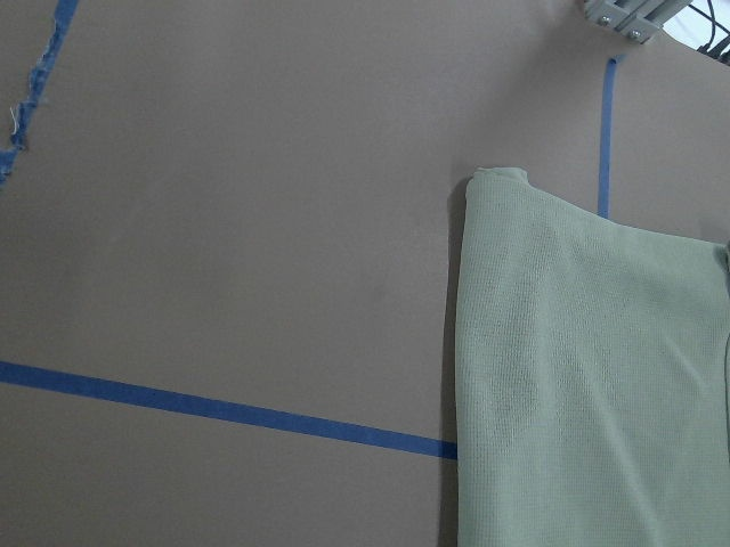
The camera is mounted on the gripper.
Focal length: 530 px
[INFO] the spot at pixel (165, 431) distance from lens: 27.9 cm
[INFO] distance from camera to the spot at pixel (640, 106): 46.1 cm
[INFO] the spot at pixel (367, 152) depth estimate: 36.0 cm
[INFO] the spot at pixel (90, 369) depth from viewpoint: 27.4 cm
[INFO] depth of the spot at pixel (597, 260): 40.3 cm
